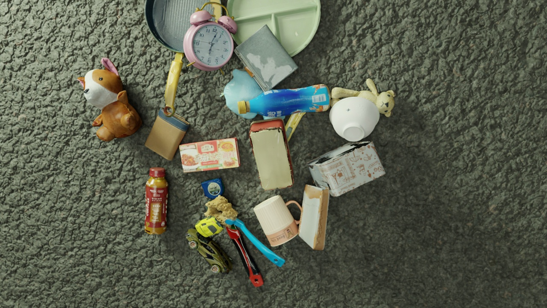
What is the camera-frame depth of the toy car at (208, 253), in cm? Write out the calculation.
Opposite edges: (188, 229), (228, 272)
Physical size across the line of sight ≈ 15.6 cm
Apparent size = √((228 - 188)² + (272 - 229)²) = 59 px
Focal length ≈ 390 px
Depth = focal length × physical size / apparent size = 390 × 15.6 / 59 = 103.1 cm
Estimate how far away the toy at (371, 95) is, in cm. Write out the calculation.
Opposite edges: (331, 90), (394, 102)
Physical size across the line of sight ≈ 15.5 cm
Apparent size = √((394 - 331)² + (102 - 90)²) = 64 px
Depth = focal length × physical size / apparent size = 390 × 15.5 / 64 = 94.5 cm
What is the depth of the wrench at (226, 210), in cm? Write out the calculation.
Opposite edges: (208, 201), (263, 282)
Physical size across the line of sight ≈ 26.5 cm
Apparent size = √((263 - 208)² + (282 - 201)²) = 98 px
Depth = focal length × physical size / apparent size = 390 × 26.5 / 98 = 105.5 cm
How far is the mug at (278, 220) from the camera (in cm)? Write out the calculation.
Opposite edges: (270, 197), (291, 239)
Physical size across the line of sight ≈ 12.0 cm
Apparent size = √((291 - 270)² + (239 - 197)²) = 47 px
Depth = focal length × physical size / apparent size = 390 × 12.0 / 47 = 99.6 cm
